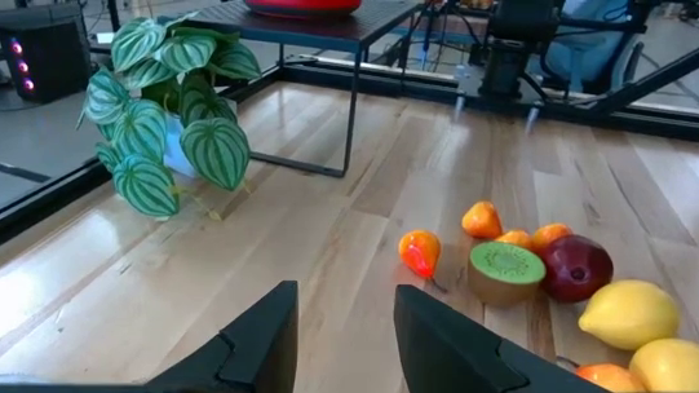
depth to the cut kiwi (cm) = 28.5
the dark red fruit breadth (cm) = 4.7
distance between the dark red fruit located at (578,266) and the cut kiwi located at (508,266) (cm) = 4.7
